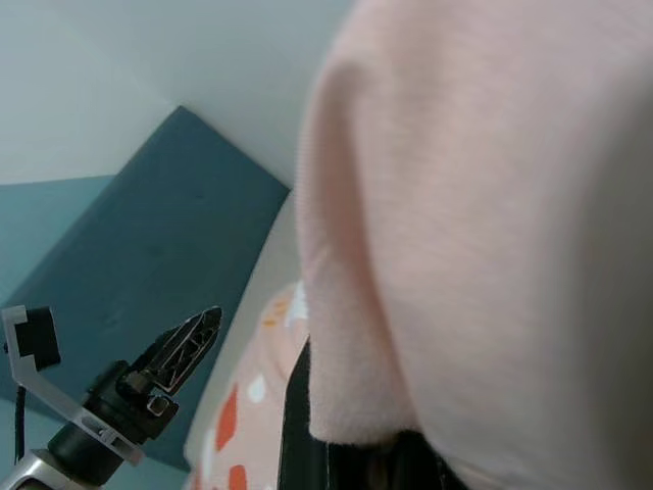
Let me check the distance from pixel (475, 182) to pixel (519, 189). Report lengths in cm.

roughly 0.7 cm

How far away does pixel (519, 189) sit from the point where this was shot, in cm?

Close to 7.3 cm.

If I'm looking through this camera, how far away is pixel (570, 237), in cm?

It's roughly 6.9 cm from the lens.

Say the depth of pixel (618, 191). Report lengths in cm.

Roughly 7.1 cm from the viewpoint.

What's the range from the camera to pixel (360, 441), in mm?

It's 60 mm away.

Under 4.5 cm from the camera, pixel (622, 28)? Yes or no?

no

